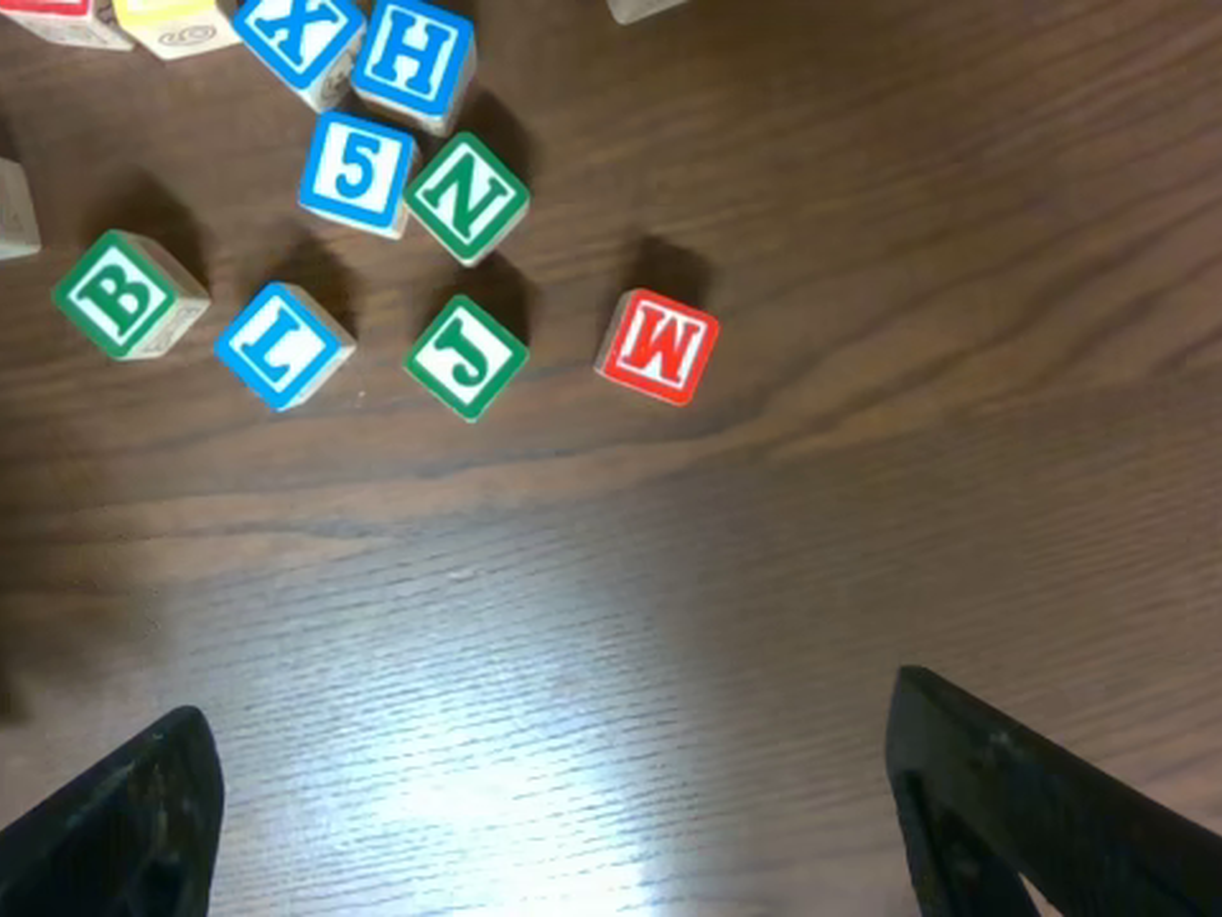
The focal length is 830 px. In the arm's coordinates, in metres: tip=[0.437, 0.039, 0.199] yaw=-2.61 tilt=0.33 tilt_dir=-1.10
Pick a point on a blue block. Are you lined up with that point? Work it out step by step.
Blue block: pixel (283, 345)
Going straight down, the gripper lands at: (516, 493)
Gap right in the picture ≈ -0.075 m
Gap up in the picture ≈ 0.052 m
Picture right, in the arm's axes = (cos(yaw), sin(yaw)) = (cos(-2.61), sin(-2.61)) = (-0.862, -0.507)
Picture up, in the arm's axes = (-sin(yaw), cos(yaw)) = (0.507, -0.862)
Move = gap right · picture right + gap up · picture up = -0.075 · (-0.862, -0.507) + 0.052 · (0.507, -0.862) = (0.091, -0.007) m
Target = tip + move = (0.437, 0.039) + (0.091, -0.007) = (0.528, 0.032) m
Length of the move = √(0.091² + (-0.007)²) = 0.091 m
Lined up (within 0.02 m)? 0.091 ≥ 0.02, so no
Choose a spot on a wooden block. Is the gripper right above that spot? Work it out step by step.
Wooden block: pixel (131, 294)
Going straight down, the gripper lands at: (516, 493)
Gap right in the picture ≈ -0.123 m
Gap up in the picture ≈ 0.068 m
Picture right, in the arm's axes = (cos(yaw), sin(yaw)) = (cos(-2.61), sin(-2.61)) = (-0.862, -0.507)
Picture up, in the arm's axes = (-sin(yaw), cos(yaw)) = (0.507, -0.862)
Move = gap right · picture right + gap up · picture up = -0.123 · (-0.862, -0.507) + 0.068 · (0.507, -0.862) = (0.141, 0.004) m
Target = tip + move = (0.437, 0.039) + (0.141, 0.004) = (0.578, 0.043) m
Length of the move = √(0.141² + 0.004²) = 0.141 m
Lined up (within 0.02 m)? 0.141 ≥ 0.02, so no
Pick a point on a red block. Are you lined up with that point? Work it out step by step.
Red block: pixel (663, 332)
Going straight down, the gripper lands at: (516, 493)
Gap right in the picture ≈ 0.045 m
Gap up in the picture ≈ 0.057 m
Picture right, in the arm's axes = (cos(yaw), sin(yaw)) = (cos(-2.61), sin(-2.61)) = (-0.862, -0.507)
Picture up, in the arm's axes = (-sin(yaw), cos(yaw)) = (0.507, -0.862)
Move = gap right · picture right + gap up · picture up = 0.045 · (-0.862, -0.507) + 0.057 · (0.507, -0.862) = (-0.010, -0.072) m
Target = tip + move = (0.437, 0.039) + (-0.010, -0.072) = (0.427, -0.033) m
Length of the move = √((-0.010)² + (-0.072)²) = 0.073 m
Lined up (within 0.02 m)? 0.073 ≥ 0.02, so no
